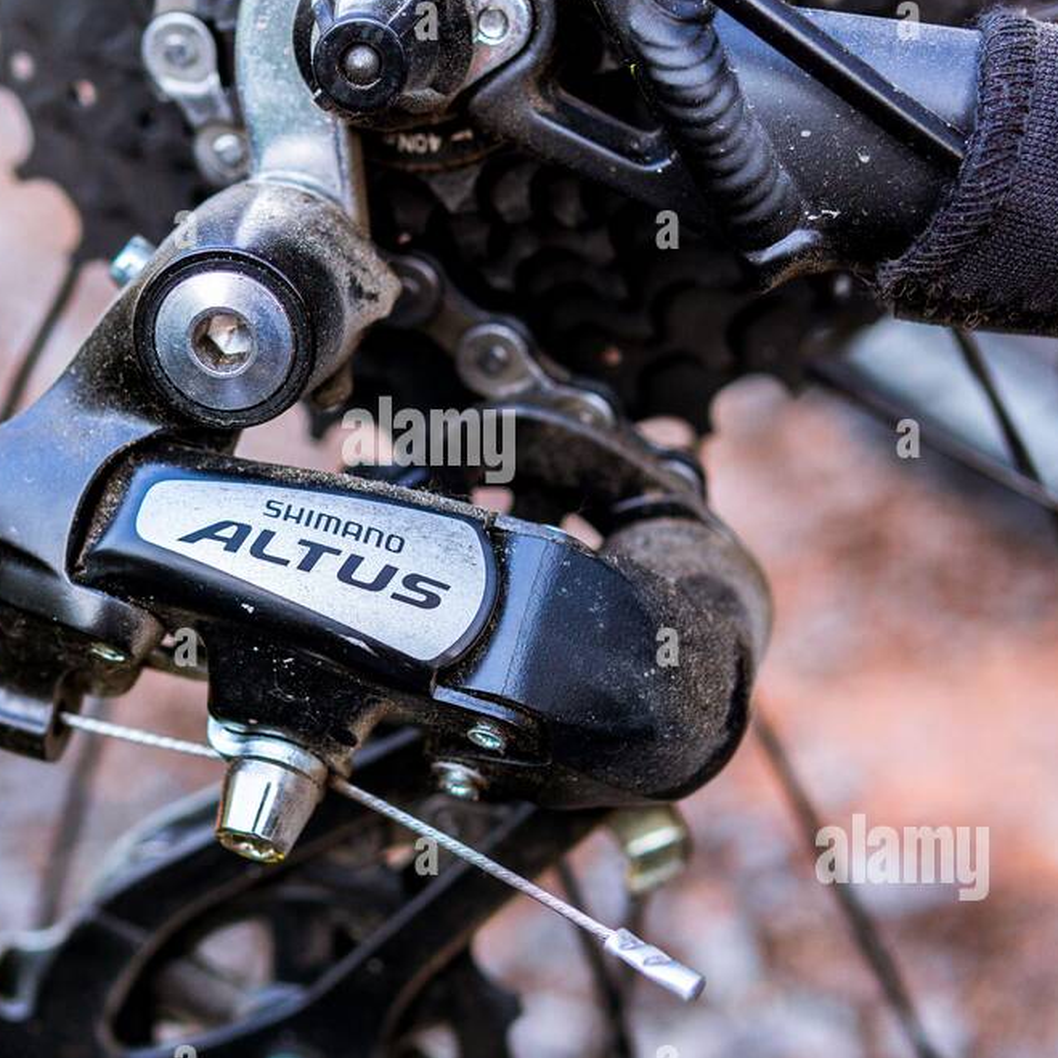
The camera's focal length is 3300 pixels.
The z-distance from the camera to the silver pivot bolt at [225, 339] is 27.7 cm.
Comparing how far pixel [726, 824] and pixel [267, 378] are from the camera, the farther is pixel [726, 824].
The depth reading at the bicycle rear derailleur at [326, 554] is 27.6 cm.
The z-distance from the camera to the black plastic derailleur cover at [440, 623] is 27.4 cm.
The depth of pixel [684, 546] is 30.3 cm.
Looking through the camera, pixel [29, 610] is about 28.9 cm away.
